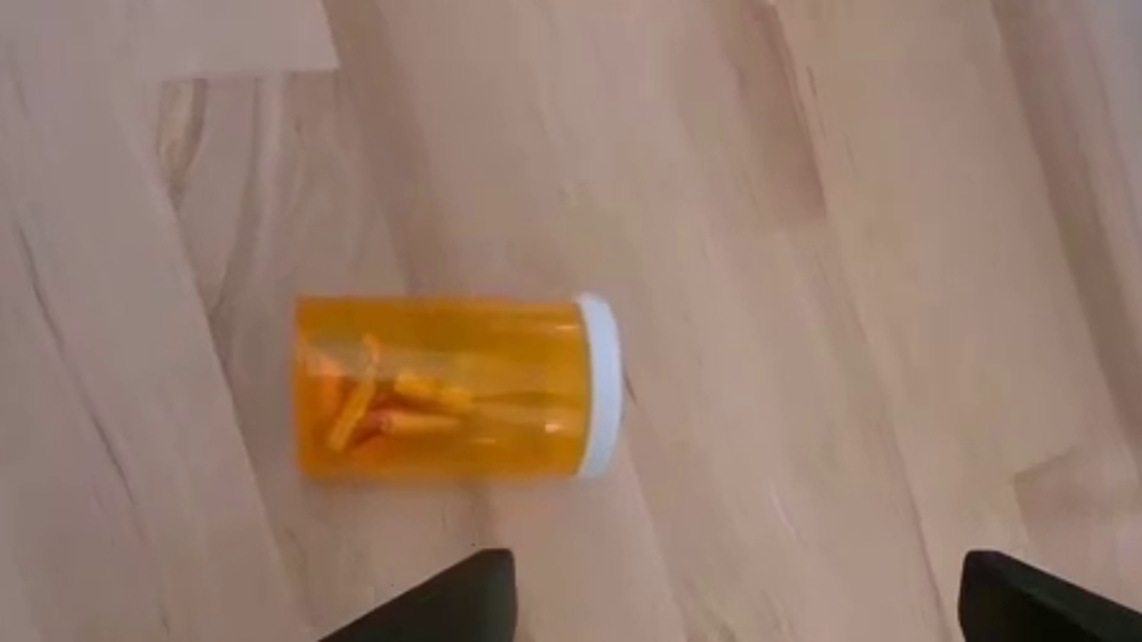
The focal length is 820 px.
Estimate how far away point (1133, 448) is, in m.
0.322
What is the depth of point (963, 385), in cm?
28.6
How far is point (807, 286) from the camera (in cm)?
26.1
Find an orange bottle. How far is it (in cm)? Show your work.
Location: (456, 387)
Edges: (296, 389), (620, 386)
Size in the image = sqrt((620 - 296)**2 + (389 - 386)**2) = 324 px
Physical size ~ 6.9 cm
Depth = focal length * physical size / size in the image = 820 * 6.9 / 324 = 17.5 cm
